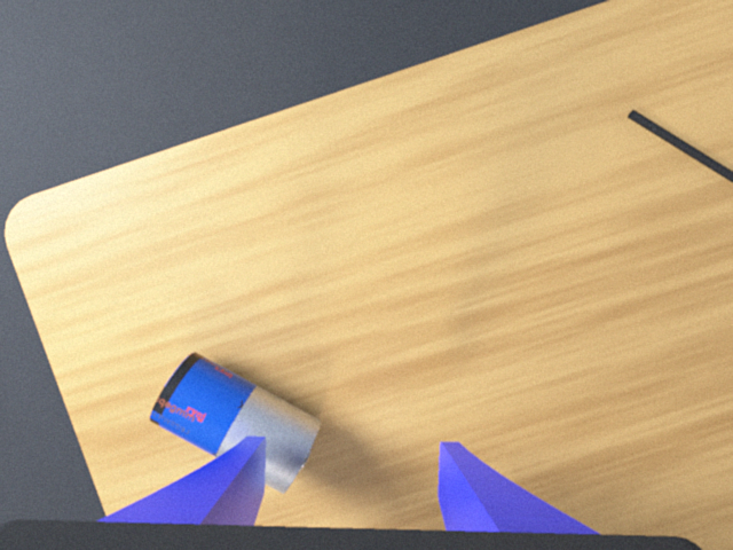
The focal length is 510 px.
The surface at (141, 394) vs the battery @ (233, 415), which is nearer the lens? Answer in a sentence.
Of the two, the surface at (141, 394) and the battery @ (233, 415), the one nearest the camera is the battery @ (233, 415).
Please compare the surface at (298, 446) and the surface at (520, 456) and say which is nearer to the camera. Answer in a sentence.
Depth-wise, of the surface at (298, 446) and the surface at (520, 456), the nearer is the surface at (298, 446).
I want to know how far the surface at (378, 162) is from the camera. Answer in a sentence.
The surface at (378, 162) has a depth from the camera of 17.8cm.
